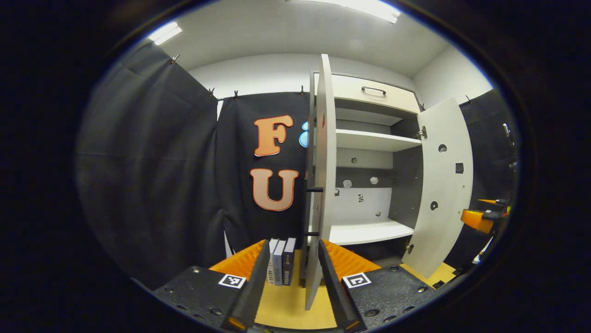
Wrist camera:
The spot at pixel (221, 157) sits 38 inches from the camera.
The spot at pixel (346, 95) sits 19 inches from the camera.
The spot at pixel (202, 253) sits 29 inches from the camera.
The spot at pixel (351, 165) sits 30 inches from the camera.
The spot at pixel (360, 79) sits 19 inches from the camera.
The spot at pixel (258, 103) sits 40 inches from the camera.
